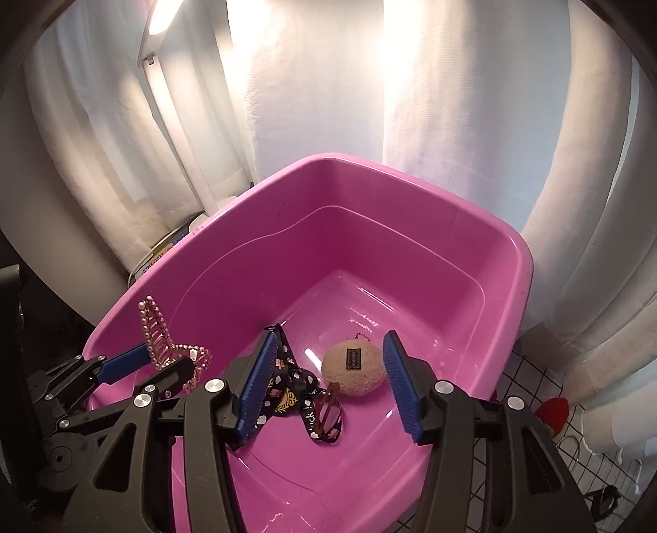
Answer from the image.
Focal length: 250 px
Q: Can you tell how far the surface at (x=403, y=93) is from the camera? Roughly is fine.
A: ~7 inches
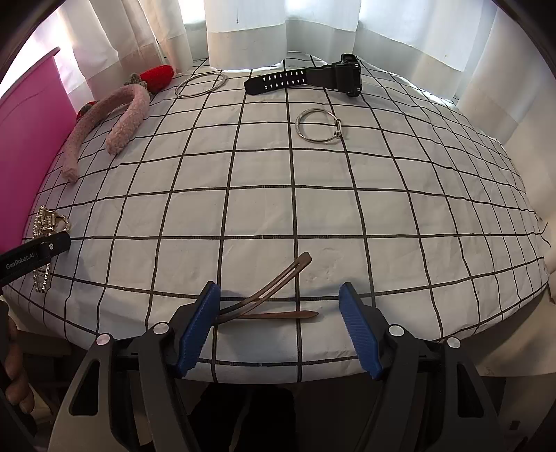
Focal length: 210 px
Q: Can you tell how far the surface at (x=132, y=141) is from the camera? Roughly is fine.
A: ~7 inches
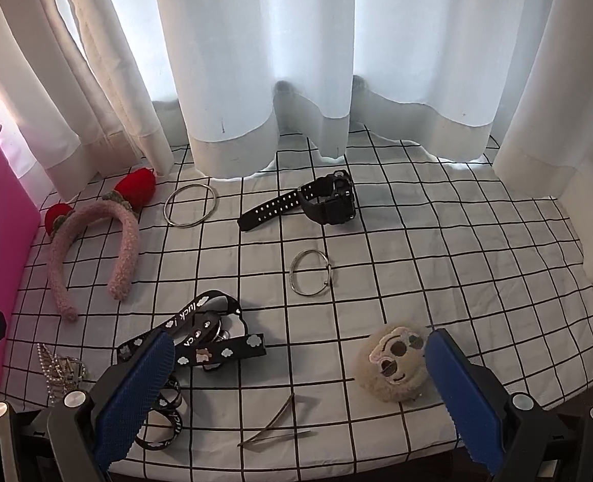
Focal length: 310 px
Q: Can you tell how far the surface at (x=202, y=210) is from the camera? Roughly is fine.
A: ~15 inches
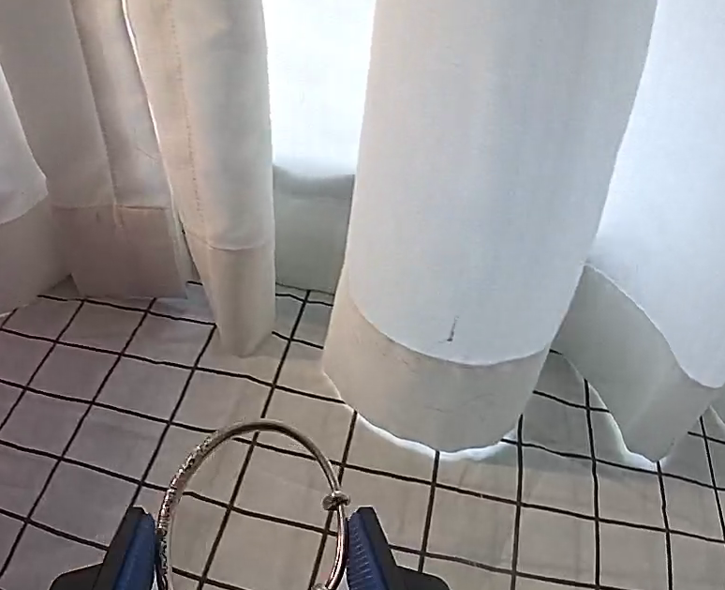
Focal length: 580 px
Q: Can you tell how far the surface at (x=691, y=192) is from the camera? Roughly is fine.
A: ~10 inches
